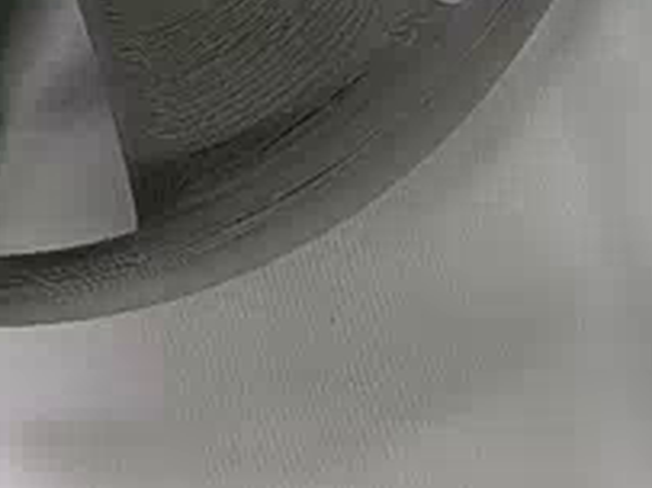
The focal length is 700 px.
Camera-to-wheel at pixel [274, 207] range, in cm? Roughly is fine. Format: JSON
Answer:
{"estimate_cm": 15}
Report the depth value at the spot at pixel [370, 303]. I need it in cm. Roughly is fine. Format: JSON
Answer:
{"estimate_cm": 19}
The spot at pixel [550, 425] is how far from the wheel at pixel [274, 207], in cm? Roughly is fine. Format: JSON
Answer:
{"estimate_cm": 10}
how far away is the spot at pixel [403, 284] from the camera in this shot
I need it in cm. Roughly is fine. Format: JSON
Answer:
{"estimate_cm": 19}
Say the depth of the spot at pixel [326, 8]. I need it in cm. Roughly is fine. Format: JSON
Answer:
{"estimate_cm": 17}
